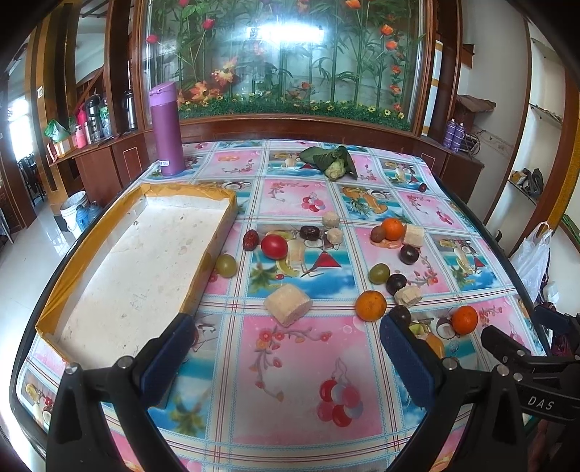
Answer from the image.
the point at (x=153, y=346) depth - 7 cm.
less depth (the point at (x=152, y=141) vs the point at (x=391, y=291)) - The point at (x=391, y=291).
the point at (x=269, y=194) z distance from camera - 39 cm.
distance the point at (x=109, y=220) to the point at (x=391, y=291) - 40 cm.
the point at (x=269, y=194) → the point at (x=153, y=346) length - 34 cm.
